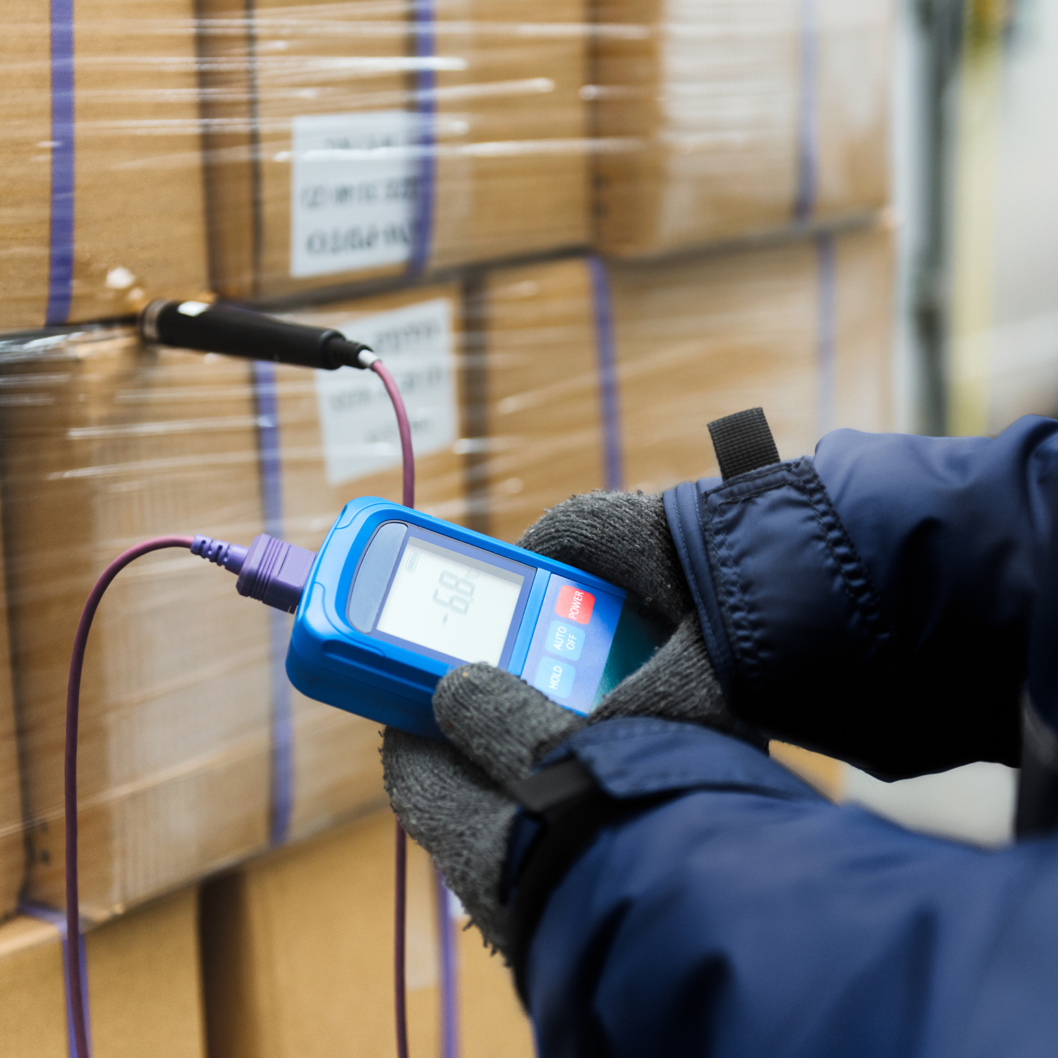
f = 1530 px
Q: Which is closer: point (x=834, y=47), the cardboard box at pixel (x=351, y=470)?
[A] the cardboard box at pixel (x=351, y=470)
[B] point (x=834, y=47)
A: [A]
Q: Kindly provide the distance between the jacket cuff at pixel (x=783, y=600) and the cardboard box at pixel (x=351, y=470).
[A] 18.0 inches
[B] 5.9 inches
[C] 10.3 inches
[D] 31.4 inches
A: [C]
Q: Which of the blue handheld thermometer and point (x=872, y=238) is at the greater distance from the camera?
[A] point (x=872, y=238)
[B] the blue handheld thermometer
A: [A]
